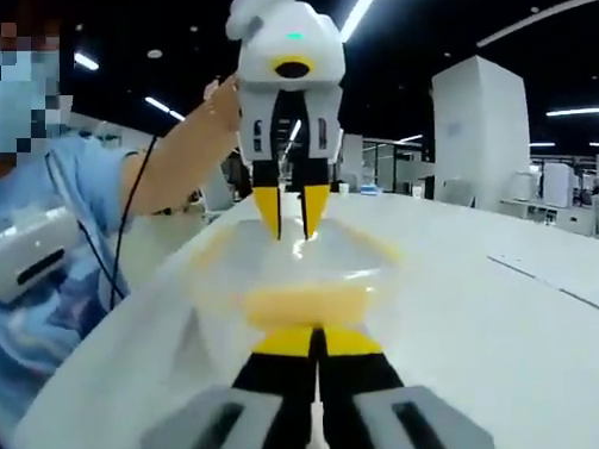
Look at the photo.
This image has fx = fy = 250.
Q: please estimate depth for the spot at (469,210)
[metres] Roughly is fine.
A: 1.05 metres
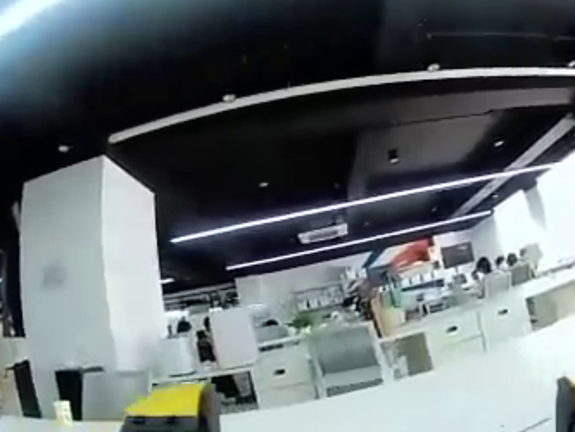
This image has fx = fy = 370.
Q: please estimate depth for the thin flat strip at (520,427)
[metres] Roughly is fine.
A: 0.38 metres
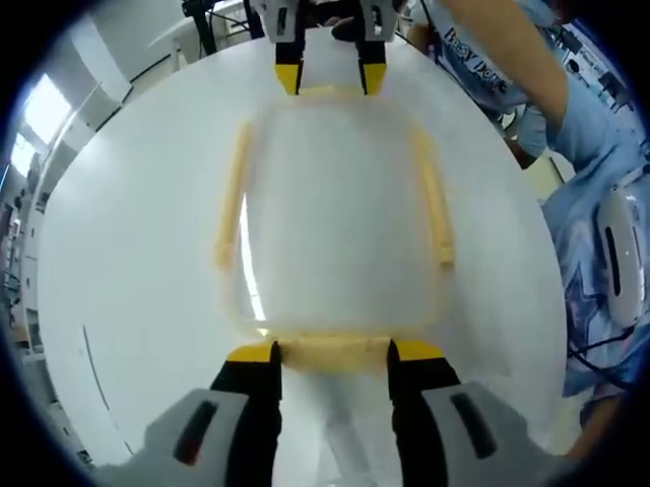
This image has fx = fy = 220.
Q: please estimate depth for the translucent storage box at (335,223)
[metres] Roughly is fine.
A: 0.14 metres
